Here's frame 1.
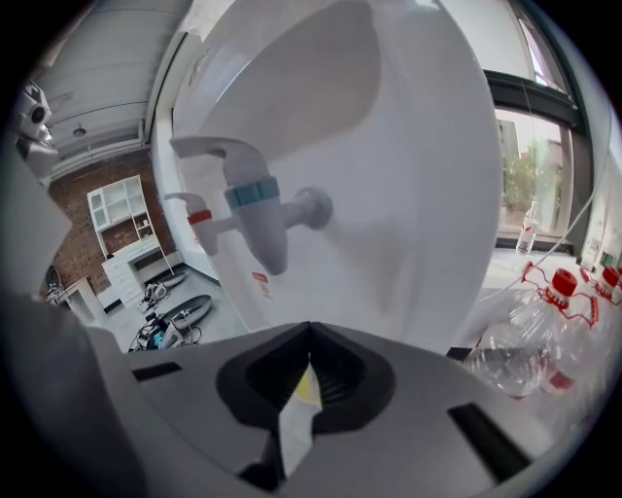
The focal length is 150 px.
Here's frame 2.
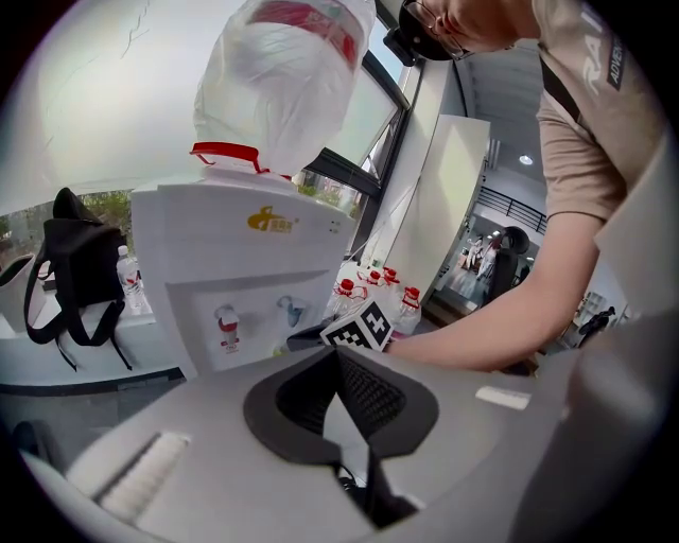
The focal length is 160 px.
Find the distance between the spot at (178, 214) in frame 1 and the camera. approx. 160.3 centimeters
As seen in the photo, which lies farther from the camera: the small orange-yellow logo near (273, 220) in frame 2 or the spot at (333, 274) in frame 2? the spot at (333, 274) in frame 2
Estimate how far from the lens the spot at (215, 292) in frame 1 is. approx. 126.2 centimeters
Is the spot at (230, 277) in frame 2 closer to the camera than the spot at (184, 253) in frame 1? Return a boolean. true
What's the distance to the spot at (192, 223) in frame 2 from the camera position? approx. 12.3 centimeters
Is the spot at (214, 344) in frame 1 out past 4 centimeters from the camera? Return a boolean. true
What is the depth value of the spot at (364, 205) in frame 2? approx. 141.2 centimeters
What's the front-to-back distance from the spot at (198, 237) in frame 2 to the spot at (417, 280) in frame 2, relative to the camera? approx. 105.8 centimeters
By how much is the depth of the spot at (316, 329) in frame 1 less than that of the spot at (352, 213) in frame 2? 140.7 centimeters
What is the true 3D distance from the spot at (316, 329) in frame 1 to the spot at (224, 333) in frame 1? approx. 102.7 centimeters
